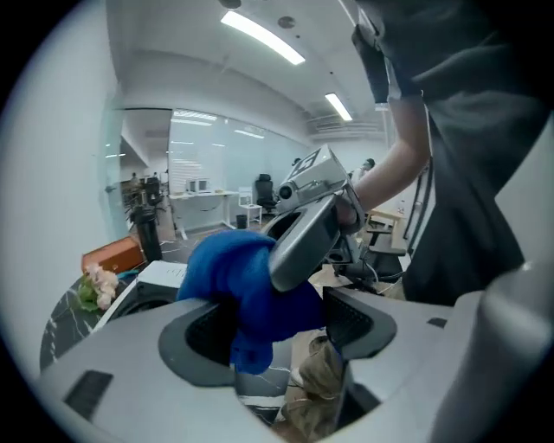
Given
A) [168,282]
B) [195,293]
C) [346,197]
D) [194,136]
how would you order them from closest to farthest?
[195,293], [346,197], [168,282], [194,136]

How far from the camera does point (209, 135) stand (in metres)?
2.091

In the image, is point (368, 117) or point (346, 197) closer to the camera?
point (346, 197)

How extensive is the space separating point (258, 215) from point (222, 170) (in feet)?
4.350

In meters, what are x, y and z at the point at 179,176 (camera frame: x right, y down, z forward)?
(-1.833, -0.872, 2.003)

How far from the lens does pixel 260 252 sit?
9.5 centimetres

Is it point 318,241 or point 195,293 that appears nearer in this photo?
point 195,293

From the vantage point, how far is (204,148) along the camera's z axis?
2.137 m

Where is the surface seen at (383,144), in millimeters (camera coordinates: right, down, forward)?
(2881, -2227, 2733)

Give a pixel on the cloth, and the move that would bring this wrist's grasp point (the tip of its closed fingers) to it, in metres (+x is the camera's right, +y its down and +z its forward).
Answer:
(235, 268), offset (-0.038, -0.023, -0.025)

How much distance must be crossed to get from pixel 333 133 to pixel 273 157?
212.6 centimetres

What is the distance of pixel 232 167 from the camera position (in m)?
2.657

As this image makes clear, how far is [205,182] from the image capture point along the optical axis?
82.79 inches

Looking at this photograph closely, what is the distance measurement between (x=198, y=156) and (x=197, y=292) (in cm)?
287.0

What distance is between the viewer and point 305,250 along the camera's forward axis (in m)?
0.101

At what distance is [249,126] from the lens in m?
2.552

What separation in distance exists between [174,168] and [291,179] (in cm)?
274.3

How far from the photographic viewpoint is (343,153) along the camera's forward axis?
11.442 feet
